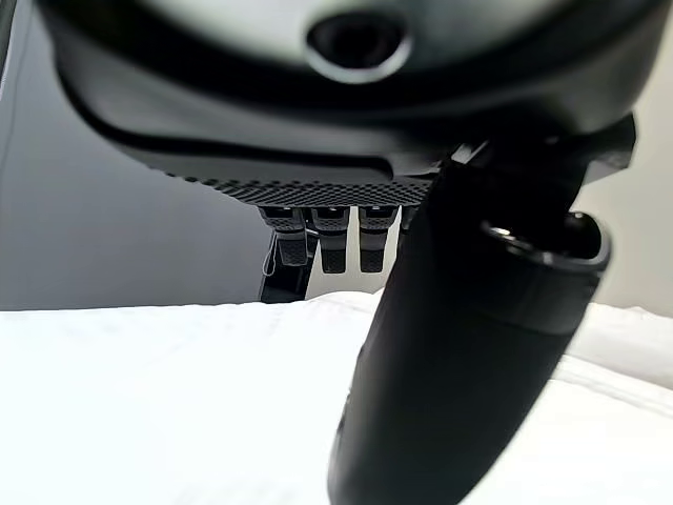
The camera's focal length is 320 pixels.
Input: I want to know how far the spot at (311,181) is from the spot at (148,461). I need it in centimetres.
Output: 25.3 centimetres.
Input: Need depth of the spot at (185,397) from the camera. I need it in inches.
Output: 11.6 inches.
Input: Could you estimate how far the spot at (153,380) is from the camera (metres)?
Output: 0.305 metres.
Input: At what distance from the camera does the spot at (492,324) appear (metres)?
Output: 0.051 metres.
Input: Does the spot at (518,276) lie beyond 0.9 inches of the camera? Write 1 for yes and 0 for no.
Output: 1
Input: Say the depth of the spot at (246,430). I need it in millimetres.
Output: 276 millimetres.
